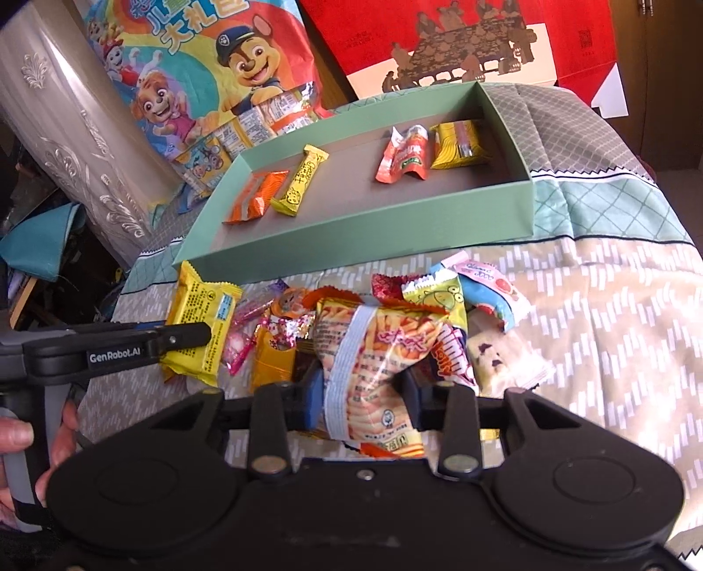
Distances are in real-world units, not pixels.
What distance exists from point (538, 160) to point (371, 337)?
0.297 metres

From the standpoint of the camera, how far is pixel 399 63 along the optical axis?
1.443 feet

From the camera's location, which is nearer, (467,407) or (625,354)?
(467,407)

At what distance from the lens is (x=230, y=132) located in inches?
18.10

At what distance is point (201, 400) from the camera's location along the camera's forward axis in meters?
0.078

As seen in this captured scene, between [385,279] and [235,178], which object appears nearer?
[385,279]

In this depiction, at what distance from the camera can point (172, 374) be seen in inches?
12.80

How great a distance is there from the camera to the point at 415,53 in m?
0.422

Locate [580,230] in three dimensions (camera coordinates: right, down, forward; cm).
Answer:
(18.6, -5.1, 23.4)

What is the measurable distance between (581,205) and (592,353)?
0.143 metres

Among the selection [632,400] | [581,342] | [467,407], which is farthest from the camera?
[581,342]

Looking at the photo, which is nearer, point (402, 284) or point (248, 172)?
point (402, 284)

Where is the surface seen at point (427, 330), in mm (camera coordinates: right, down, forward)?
(26, 16, 130)

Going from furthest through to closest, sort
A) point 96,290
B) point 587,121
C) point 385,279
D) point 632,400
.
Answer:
point 96,290
point 587,121
point 385,279
point 632,400

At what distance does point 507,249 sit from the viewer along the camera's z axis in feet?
0.840

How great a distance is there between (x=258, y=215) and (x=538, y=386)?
375mm

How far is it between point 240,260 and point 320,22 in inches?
15.66

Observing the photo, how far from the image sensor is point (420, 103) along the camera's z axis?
1.259ft

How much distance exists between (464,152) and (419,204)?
0.132 m

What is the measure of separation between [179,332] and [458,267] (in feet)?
0.668

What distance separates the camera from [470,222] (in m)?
0.249

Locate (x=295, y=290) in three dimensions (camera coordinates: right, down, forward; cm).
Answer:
(-6.5, 0.1, 30.7)

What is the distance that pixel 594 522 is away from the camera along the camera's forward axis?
3.2 cm
